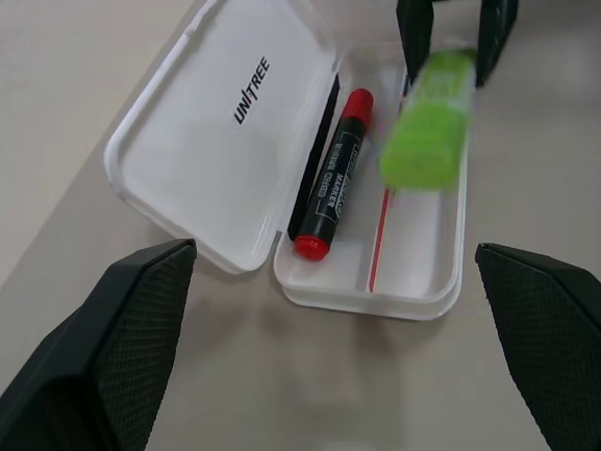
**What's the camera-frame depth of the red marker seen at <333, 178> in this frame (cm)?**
24.0cm

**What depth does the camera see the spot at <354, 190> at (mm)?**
251mm

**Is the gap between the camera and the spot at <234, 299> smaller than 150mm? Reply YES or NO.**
NO

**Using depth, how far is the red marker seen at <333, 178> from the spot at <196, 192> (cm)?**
8.0cm

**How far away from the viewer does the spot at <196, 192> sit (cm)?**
20.2cm

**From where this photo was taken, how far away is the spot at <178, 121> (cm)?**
19.3cm

